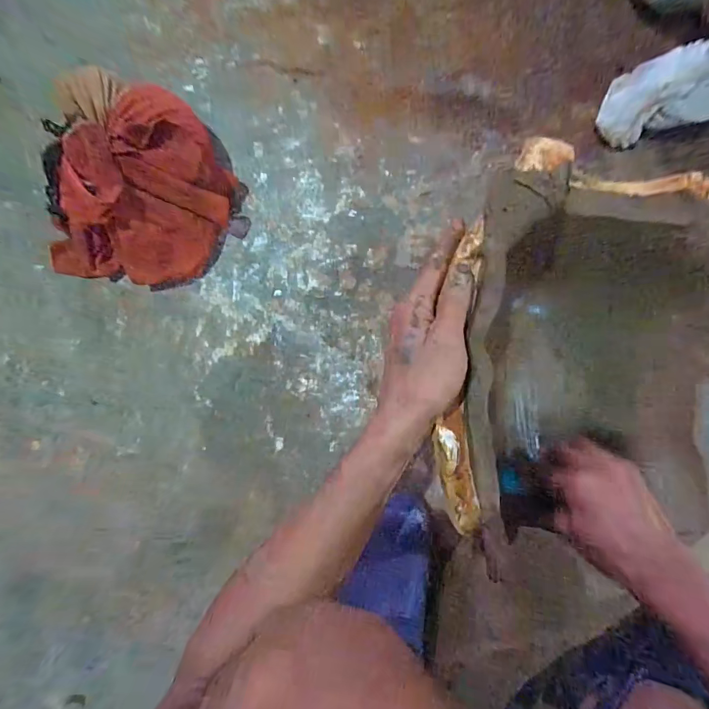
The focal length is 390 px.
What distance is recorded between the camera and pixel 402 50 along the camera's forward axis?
47.9 centimetres

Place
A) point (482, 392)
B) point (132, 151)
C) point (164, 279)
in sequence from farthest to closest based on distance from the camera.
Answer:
point (164, 279) → point (132, 151) → point (482, 392)

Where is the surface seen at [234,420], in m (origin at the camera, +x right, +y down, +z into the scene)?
(-0.152, 0.084, 0.492)

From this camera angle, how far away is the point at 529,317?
44.6 cm

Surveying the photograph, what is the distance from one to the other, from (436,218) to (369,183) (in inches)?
3.67

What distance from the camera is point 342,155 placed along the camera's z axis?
48.2cm

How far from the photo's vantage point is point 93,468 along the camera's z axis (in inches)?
19.48

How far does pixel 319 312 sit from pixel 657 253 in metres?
0.360

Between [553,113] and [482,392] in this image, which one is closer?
[482,392]

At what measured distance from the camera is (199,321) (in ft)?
1.601

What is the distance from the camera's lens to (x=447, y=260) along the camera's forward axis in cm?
30.4

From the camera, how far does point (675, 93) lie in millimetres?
421

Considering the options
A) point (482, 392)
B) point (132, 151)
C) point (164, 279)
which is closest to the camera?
point (482, 392)

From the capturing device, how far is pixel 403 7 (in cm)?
47.5

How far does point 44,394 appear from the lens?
50.6 centimetres

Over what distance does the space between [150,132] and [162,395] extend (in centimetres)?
29.4

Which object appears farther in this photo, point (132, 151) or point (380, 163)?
point (380, 163)

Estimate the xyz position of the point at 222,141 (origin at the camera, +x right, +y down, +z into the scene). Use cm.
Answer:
(-16.4, -26.5, 48.2)

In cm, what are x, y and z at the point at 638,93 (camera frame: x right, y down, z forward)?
(31.0, -28.6, 42.3)

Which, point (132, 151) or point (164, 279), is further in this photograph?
point (164, 279)

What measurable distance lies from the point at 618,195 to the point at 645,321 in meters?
0.130

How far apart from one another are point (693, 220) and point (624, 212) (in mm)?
55

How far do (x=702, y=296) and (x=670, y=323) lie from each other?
35 millimetres
